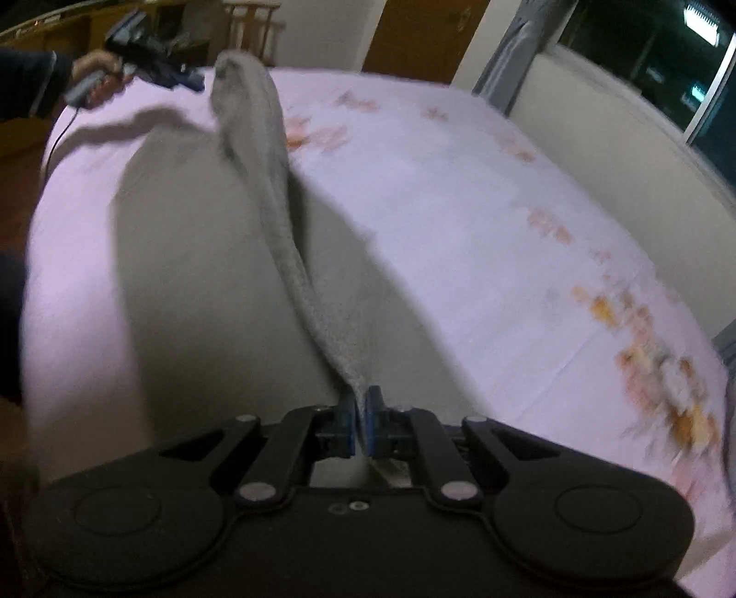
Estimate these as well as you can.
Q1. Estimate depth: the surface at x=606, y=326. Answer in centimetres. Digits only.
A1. 44.9

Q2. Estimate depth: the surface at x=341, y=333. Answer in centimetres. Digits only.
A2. 26.5

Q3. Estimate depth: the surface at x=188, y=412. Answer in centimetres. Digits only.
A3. 19.9

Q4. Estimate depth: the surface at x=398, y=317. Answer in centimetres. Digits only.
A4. 30.6

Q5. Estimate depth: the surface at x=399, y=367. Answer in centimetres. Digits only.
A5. 26.8

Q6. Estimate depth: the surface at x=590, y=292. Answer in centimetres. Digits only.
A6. 49.1

